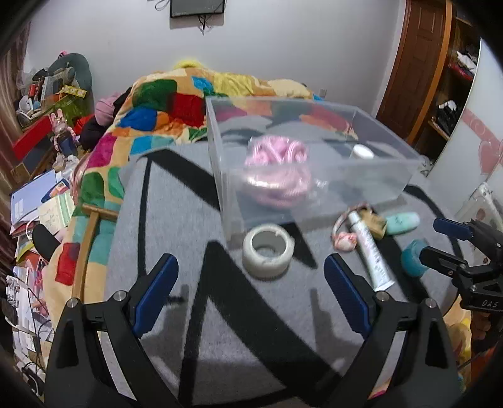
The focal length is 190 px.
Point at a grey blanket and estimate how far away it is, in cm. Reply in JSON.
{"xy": [234, 337], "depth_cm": 11.0}
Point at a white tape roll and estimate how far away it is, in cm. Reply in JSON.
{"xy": [268, 235], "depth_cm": 15.2}
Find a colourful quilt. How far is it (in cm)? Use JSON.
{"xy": [163, 111], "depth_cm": 52.9}
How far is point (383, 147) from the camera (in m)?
0.240
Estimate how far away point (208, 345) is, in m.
0.104
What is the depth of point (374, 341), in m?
0.042
